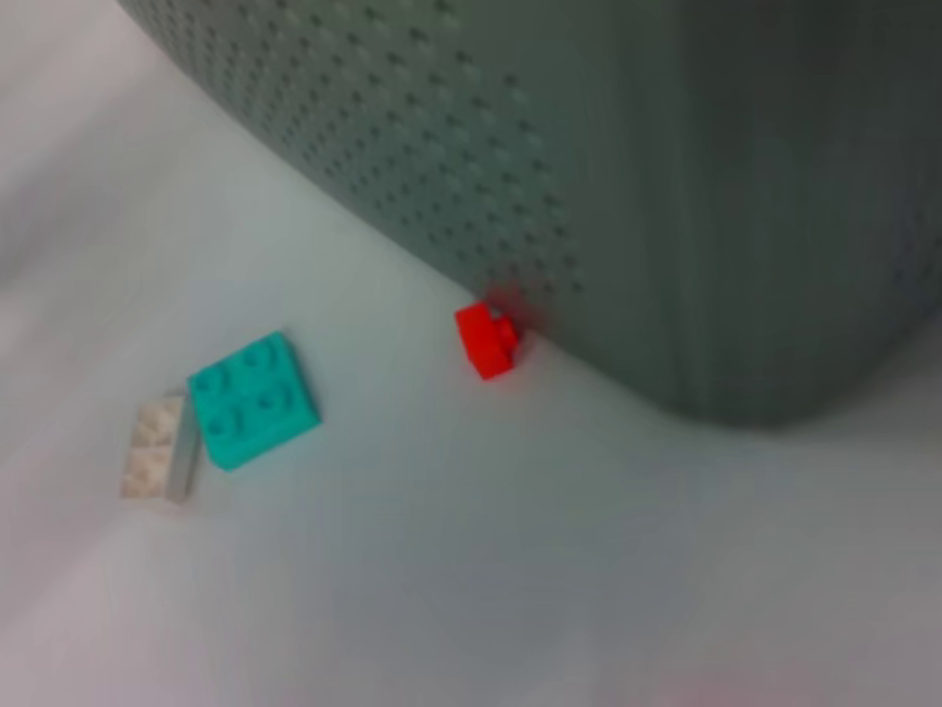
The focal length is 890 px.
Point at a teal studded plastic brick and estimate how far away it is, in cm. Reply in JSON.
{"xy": [253, 404], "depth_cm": 25.9}
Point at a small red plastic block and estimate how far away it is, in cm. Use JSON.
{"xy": [489, 338], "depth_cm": 24.3}
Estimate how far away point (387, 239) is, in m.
0.284
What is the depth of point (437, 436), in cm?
24.9
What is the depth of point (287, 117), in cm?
23.2
